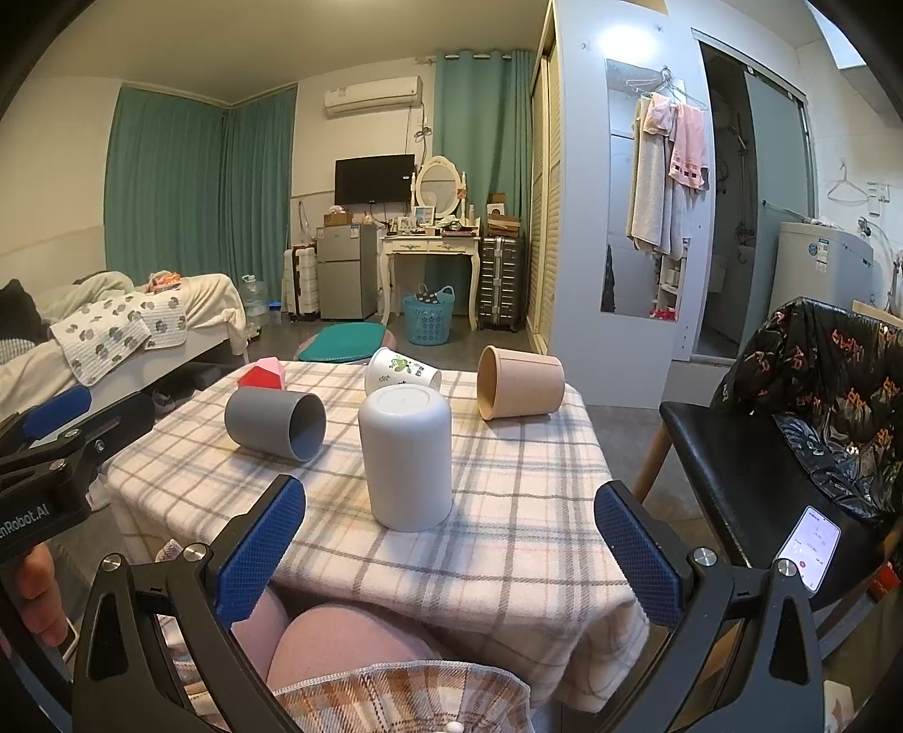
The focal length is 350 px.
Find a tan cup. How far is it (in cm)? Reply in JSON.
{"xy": [518, 382], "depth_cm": 38.1}
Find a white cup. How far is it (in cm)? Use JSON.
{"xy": [406, 460], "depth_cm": 23.2}
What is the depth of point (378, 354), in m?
0.431
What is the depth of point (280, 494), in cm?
9.1
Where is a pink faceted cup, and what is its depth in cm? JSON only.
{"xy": [263, 374], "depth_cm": 40.2}
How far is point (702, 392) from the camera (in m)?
1.432
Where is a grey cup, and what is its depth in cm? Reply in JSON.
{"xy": [276, 418], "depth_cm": 30.2}
